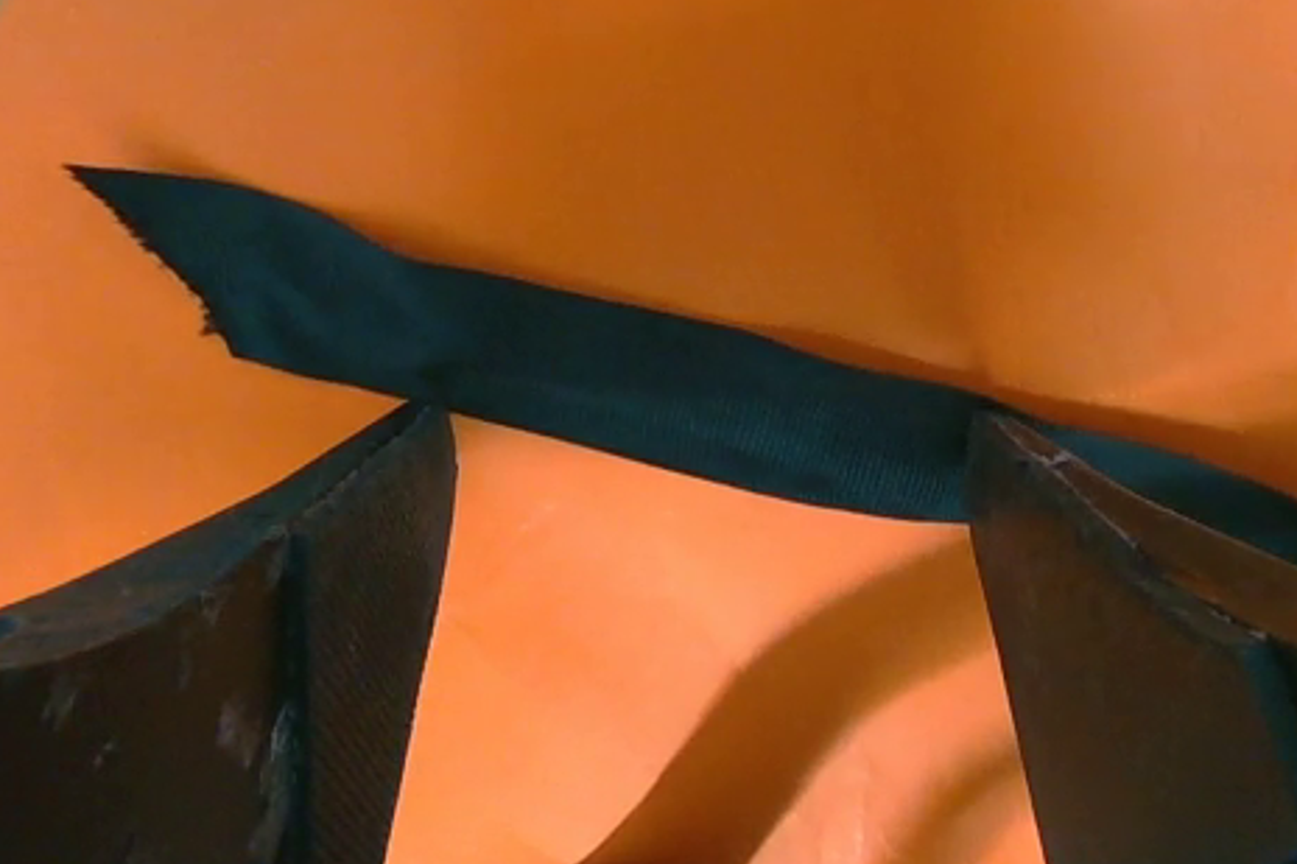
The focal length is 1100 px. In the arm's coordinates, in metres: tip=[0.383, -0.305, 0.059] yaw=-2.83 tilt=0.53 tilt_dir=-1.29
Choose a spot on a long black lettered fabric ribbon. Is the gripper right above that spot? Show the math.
Long black lettered fabric ribbon: pixel (703, 401)
Going straight down, the gripper lands at: (705, 430)
Error right in the picture ≈ -0.001 m
Error up in the picture ≈ 0.008 m
Picture right, in the arm's axes = (cos(yaw), sin(yaw)) = (cos(-2.83), sin(-2.83)) = (-0.952, -0.307)
Picture up, in the arm's axes = (-sin(yaw), cos(yaw)) = (0.307, -0.952)
Move = error right * picture right + error up * picture up = -0.001 * (-0.952, -0.307) + 0.008 * (0.307, -0.952) = (0.003, -0.007) m
New position = tip + move = (0.383, -0.305) + (0.003, -0.007) = (0.386, -0.312) m
Length of the move = sqrt(0.003^2 + (-0.007)^2) = 0.008 m
Lined up (within 0.02 m)? 0.008 < 0.02, so yes
